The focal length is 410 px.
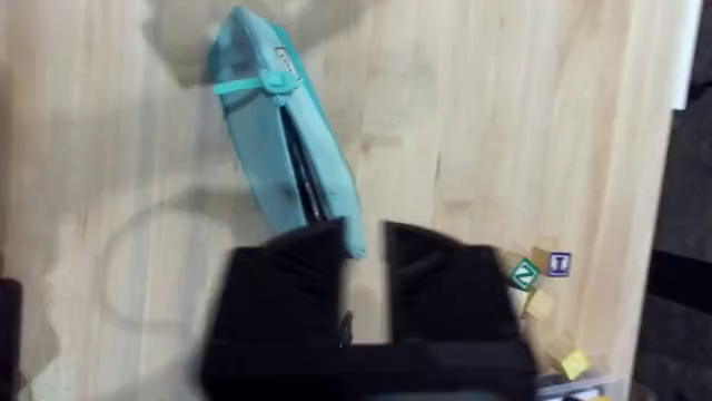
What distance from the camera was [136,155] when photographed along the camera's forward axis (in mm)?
371

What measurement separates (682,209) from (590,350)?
1.626 m

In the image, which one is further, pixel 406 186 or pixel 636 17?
pixel 636 17

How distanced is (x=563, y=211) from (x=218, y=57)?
42.2 cm

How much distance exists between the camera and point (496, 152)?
46.6 cm

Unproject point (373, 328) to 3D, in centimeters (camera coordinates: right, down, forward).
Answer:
(1.3, 14.6, 44.6)

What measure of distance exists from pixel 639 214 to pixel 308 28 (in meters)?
0.472

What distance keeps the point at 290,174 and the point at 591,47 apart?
40.5 centimetres

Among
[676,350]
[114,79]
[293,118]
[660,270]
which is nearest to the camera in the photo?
[293,118]

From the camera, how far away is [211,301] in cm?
39.9

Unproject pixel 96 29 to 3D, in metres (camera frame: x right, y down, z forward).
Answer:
(-0.230, -0.144, 0.354)

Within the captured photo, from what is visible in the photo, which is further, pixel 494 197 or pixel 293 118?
pixel 494 197

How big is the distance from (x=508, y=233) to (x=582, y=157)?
13.4 centimetres

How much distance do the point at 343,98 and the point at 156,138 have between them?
0.593 feet

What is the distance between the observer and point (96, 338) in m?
0.375

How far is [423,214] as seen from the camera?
1.473 feet

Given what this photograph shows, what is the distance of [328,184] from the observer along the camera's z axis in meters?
0.331

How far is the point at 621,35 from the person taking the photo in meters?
0.497

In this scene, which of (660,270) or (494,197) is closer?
(494,197)

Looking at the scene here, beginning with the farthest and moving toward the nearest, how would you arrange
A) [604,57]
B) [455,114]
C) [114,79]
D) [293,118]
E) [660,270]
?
[660,270]
[604,57]
[455,114]
[114,79]
[293,118]

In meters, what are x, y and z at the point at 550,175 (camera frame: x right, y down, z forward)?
(0.226, -0.023, 0.487)

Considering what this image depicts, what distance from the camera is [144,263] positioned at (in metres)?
0.380

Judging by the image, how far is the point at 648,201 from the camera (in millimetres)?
530
